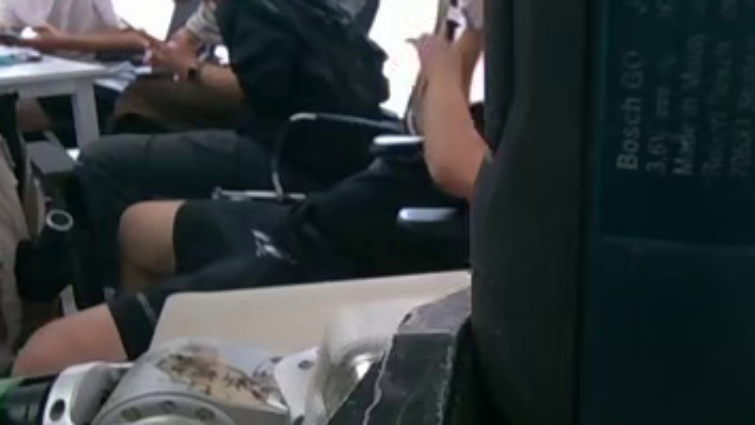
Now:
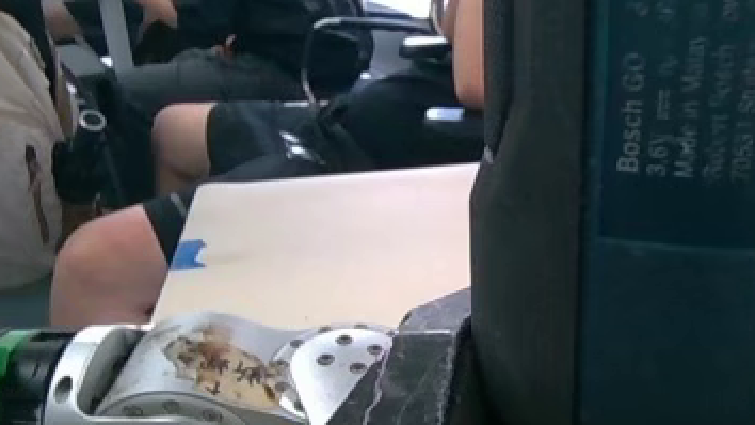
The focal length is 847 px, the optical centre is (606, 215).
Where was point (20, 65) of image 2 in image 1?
out of view
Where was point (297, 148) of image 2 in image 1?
[268, 246]
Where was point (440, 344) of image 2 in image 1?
on the gripper
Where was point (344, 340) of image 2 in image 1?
out of view
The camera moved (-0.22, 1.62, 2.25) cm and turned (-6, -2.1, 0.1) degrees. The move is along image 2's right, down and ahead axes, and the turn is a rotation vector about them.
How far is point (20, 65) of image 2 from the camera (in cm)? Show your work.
In image 1: out of view, so can't triangulate
Estimated depth ≈ 118.2 cm
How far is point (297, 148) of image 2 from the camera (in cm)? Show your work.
In image 1: (268, 246)
Lens distortion: small
With the camera's turn undone = (268, 246) rotated by (6, 2.1, -0.1) degrees = (303, 158)
Parallax in y = 158 - 148 = 10 px
Pixels from centre = 158 - 215 = -57 px
Depth = (focal length * move down - pixels from centre * move ahead) / parallax = (847 * 1.62 - (-57) * 2.25) / 10 = (1372.14 - (-128.25)) / 10 = 1500.39 / 10 = 150.0 cm
